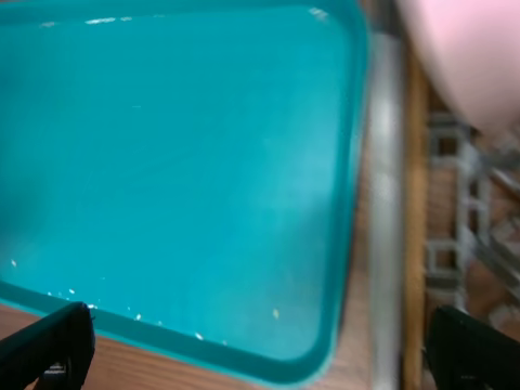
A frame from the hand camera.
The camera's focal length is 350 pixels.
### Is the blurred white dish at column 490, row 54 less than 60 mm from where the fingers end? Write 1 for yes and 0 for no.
0

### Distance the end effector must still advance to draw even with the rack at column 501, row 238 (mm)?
Still 114 mm.

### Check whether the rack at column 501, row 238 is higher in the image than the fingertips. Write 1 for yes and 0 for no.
1.

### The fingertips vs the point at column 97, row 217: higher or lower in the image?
The fingertips are lower in the image.

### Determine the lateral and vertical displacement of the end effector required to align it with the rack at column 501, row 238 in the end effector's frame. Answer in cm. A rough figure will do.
You'd move 15 cm to the right and 4 cm down.

